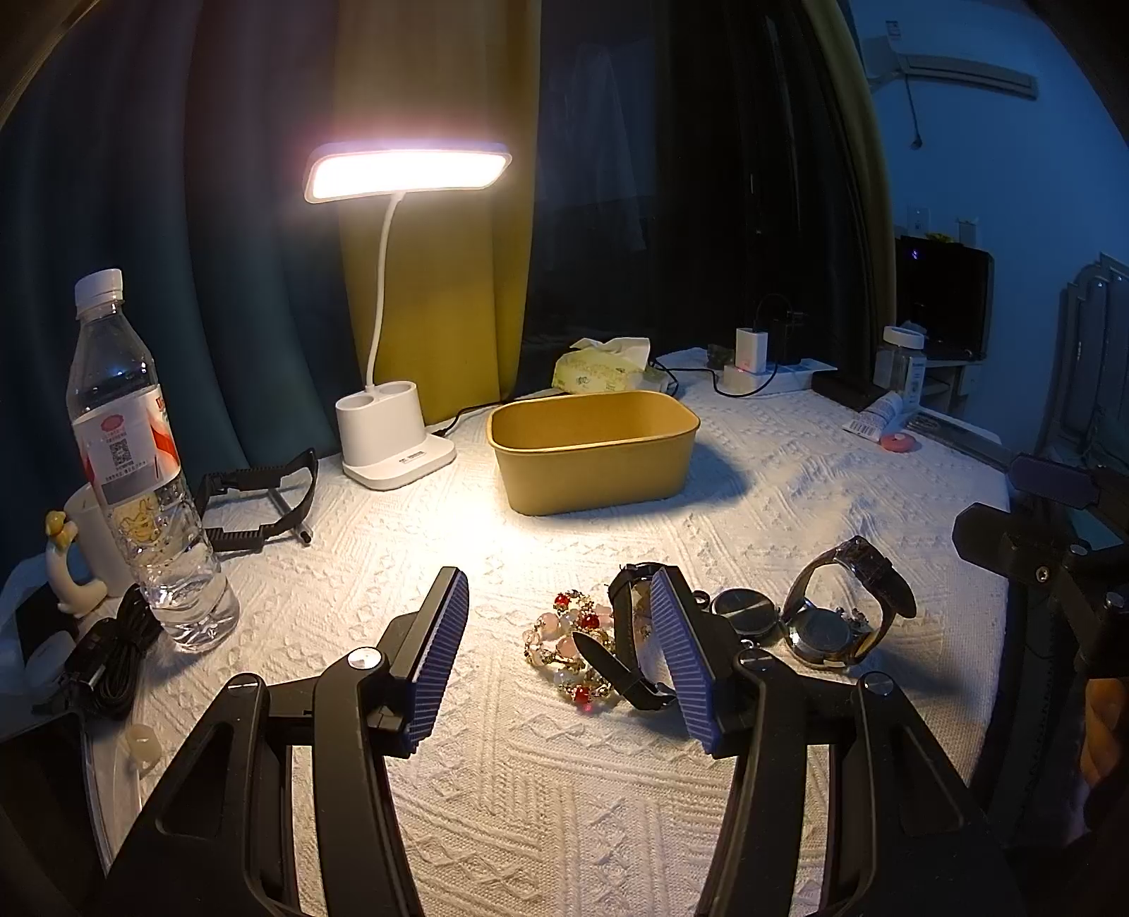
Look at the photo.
Suppose the image is mirrored across its horizontal midline. Is the desk lamp then right or left of centre? -> Left
Reading the photo left to right like a line of English text, do you come to the desk lamp after or before the photo's centre? -> Before
